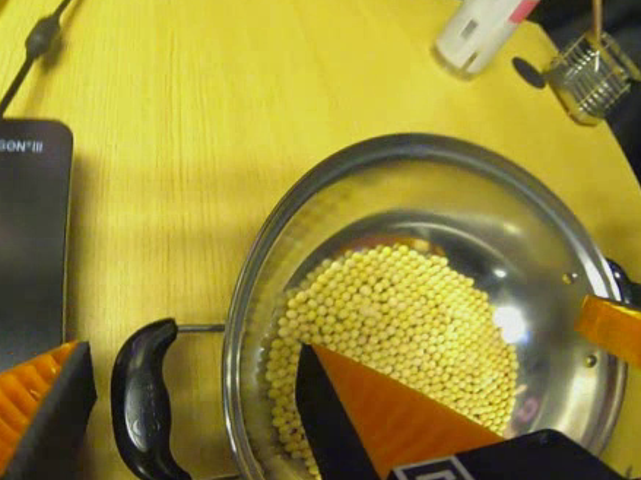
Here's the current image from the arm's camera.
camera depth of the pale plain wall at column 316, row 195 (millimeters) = Pale plain wall not visible
distance the tabletop at column 173, row 82 to the surface at column 297, row 32 (millimeters) = 140
camera-to-pot at column 421, row 315 distance (millimeters) = 283
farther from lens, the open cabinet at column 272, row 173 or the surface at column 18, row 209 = Not found
